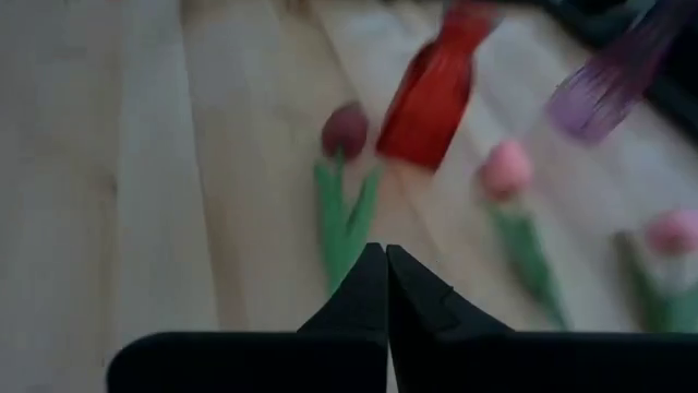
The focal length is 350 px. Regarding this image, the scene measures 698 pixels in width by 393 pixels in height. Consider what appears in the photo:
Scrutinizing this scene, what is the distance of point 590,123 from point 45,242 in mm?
444

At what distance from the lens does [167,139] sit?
239 millimetres

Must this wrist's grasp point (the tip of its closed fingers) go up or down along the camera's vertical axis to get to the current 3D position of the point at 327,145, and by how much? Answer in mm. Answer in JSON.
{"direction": "up", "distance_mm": 57}

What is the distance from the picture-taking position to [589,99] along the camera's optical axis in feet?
1.105

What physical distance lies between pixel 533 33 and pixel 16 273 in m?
0.589

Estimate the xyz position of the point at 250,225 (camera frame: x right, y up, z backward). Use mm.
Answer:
(-62, -16, -214)

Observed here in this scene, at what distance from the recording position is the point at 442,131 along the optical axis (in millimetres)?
255

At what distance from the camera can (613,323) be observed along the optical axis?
0.761 feet

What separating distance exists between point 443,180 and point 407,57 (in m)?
0.168

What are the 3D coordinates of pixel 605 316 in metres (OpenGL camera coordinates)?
(0.169, -0.078, -0.234)

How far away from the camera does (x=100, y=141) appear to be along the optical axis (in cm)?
22.5

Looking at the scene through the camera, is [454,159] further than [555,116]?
No

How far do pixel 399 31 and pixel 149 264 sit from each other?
0.353 m

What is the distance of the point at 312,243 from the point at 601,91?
0.312 metres

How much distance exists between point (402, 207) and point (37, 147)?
0.762 feet

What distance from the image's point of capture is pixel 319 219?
0.228 metres

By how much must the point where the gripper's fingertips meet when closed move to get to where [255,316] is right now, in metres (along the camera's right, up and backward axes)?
(-0.061, -0.043, -0.075)

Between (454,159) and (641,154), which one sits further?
(641,154)

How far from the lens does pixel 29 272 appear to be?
172 millimetres

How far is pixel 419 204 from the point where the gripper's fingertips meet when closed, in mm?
151

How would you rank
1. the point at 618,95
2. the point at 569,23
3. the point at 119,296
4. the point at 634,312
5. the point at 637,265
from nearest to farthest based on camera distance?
the point at 119,296
the point at 634,312
the point at 637,265
the point at 618,95
the point at 569,23

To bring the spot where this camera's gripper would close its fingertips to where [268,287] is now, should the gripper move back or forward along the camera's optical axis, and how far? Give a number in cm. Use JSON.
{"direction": "forward", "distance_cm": 8.5}

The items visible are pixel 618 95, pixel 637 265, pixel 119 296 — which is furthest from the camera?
pixel 618 95

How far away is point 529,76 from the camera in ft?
1.343

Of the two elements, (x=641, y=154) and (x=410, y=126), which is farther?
(x=641, y=154)

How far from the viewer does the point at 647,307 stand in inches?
9.48

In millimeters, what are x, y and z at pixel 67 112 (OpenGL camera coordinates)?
(-189, 57, -232)
